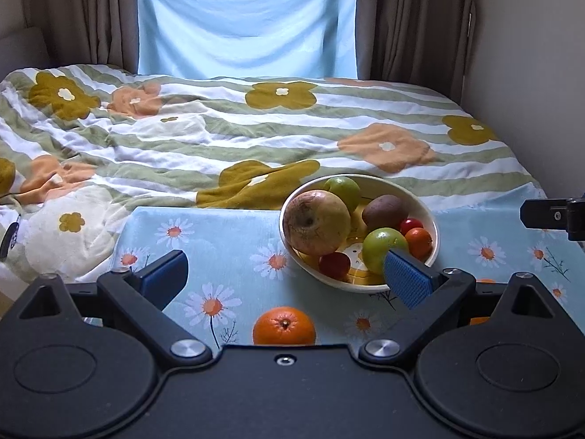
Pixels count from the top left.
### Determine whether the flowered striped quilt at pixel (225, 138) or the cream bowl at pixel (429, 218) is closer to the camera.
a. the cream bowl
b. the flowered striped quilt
a. the cream bowl

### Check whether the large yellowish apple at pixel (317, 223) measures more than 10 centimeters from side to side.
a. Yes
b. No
b. No

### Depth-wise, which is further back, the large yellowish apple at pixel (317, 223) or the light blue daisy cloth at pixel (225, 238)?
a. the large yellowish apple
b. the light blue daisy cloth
b. the light blue daisy cloth

